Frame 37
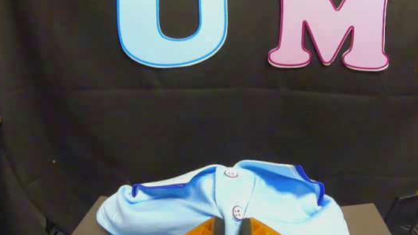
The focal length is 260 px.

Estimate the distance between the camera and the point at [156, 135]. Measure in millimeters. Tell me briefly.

Looks like 733 millimeters.

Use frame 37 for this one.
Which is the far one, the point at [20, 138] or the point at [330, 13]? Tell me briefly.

Probably the point at [20, 138].

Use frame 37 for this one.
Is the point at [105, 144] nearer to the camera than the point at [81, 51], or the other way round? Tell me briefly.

I'd say the point at [81, 51].

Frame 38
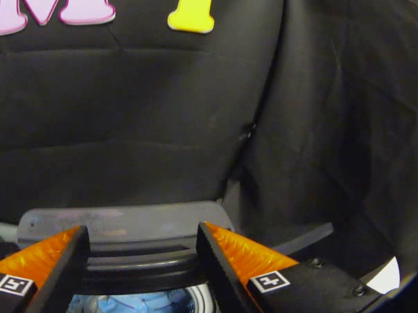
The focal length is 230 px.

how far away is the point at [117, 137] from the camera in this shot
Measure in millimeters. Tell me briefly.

Roughly 681 millimeters from the viewpoint.

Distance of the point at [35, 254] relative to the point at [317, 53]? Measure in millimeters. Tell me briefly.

It's about 815 millimeters.

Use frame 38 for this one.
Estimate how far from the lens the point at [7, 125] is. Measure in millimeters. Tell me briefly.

Depth: 470 millimeters.

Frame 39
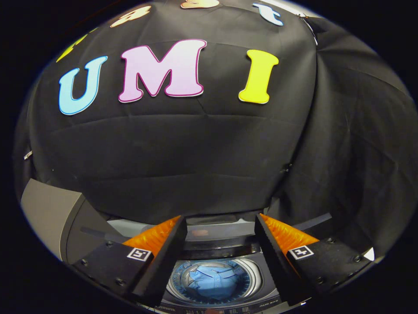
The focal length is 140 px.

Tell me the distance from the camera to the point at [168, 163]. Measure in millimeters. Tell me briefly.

Roughly 662 millimeters from the viewpoint.

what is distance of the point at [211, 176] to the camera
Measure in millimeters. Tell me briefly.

It's about 738 millimeters away.

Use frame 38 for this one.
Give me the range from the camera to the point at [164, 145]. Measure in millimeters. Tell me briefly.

The depth is 785 millimeters.

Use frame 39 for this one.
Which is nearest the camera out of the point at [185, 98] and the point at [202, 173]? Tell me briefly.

I'd say the point at [185, 98].

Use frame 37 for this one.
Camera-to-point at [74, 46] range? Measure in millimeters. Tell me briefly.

It's 631 millimeters away.

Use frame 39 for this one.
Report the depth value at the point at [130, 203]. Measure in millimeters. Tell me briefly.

It's 760 millimeters away.

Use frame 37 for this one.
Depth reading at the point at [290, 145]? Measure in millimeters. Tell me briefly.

About 730 millimeters.

